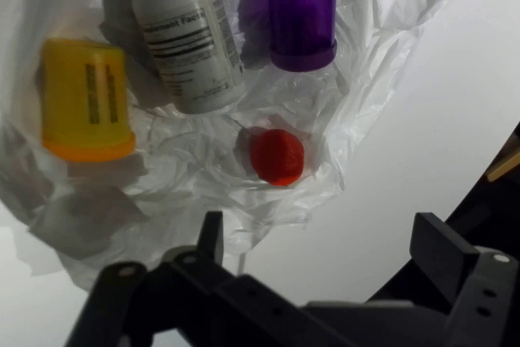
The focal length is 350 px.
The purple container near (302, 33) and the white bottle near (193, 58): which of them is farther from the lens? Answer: the purple container
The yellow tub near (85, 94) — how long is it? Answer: about 0.062 m
